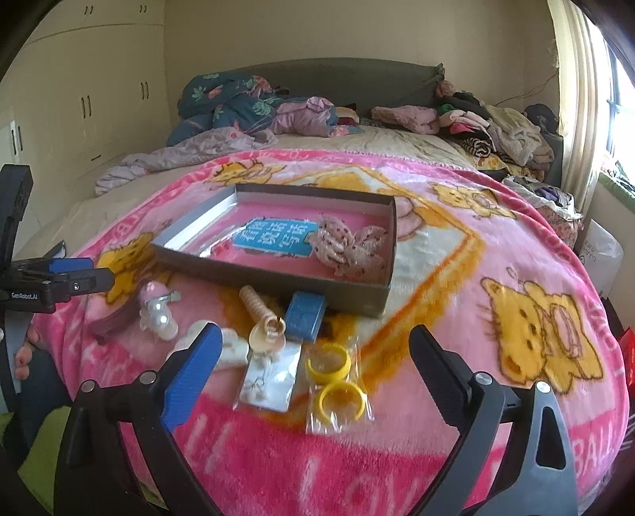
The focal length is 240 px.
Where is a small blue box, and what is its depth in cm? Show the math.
Position in the image: (306, 316)
Edges: (285, 312), (321, 321)
Size in pixels = sqrt((321 - 285)^2 + (321 - 312)^2) = 37 px
Physical size: about 3.3 cm
Depth = focal length * physical size / size in pixels = 240 * 3.3 / 37 = 21.4 cm
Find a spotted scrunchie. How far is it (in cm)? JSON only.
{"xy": [349, 246], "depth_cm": 27.1}
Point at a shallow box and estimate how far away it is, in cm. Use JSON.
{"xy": [274, 278], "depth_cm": 23.0}
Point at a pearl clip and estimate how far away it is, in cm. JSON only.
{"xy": [161, 318], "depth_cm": 19.9}
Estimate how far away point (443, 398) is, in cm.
7.0
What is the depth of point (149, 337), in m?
0.211
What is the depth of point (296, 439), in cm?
14.6
